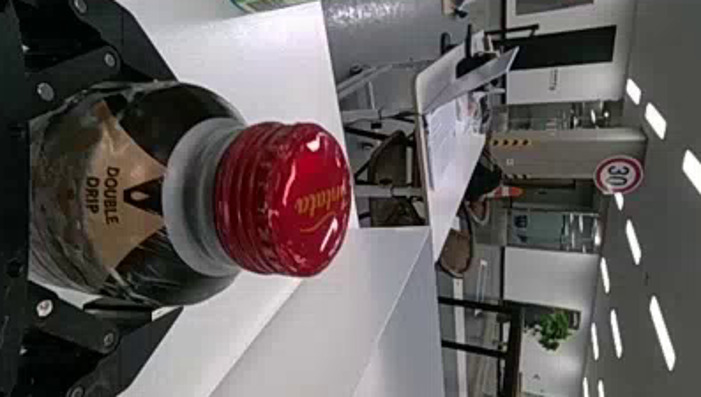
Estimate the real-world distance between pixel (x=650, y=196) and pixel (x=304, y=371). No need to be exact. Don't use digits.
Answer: Eight hundred eight centimetres
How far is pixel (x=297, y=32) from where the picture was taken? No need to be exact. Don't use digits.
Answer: Thirty-one centimetres
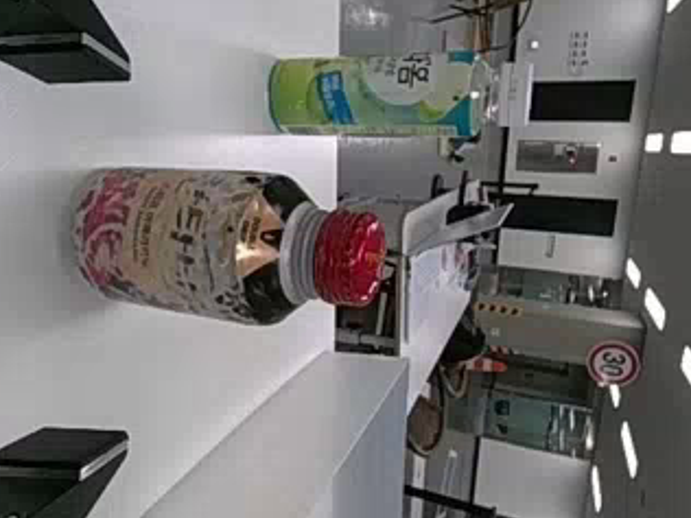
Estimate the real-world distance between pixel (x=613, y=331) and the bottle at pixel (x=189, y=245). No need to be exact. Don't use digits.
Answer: Eight hundred seventy-four centimetres
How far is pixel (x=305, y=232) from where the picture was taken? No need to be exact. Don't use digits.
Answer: Eighteen centimetres
